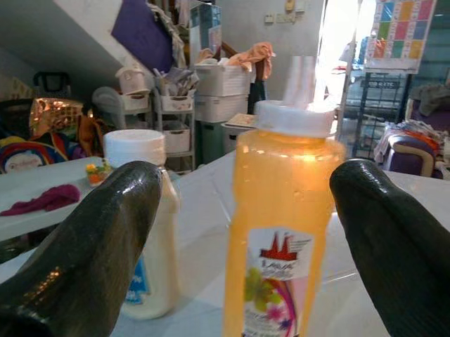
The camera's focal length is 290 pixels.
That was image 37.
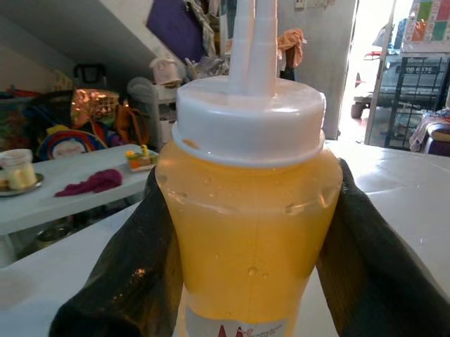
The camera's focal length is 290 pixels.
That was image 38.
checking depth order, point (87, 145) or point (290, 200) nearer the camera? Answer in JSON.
{"result": "point (290, 200)"}
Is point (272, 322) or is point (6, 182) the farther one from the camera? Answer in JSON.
{"result": "point (6, 182)"}
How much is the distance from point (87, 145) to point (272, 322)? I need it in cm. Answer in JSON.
{"result_cm": 153.2}
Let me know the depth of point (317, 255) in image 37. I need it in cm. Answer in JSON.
{"result_cm": 14.4}
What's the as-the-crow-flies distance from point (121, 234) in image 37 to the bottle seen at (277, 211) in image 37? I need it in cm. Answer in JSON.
{"result_cm": 8.6}
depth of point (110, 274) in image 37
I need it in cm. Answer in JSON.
{"result_cm": 6.2}
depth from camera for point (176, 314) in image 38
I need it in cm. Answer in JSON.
{"result_cm": 6.5}
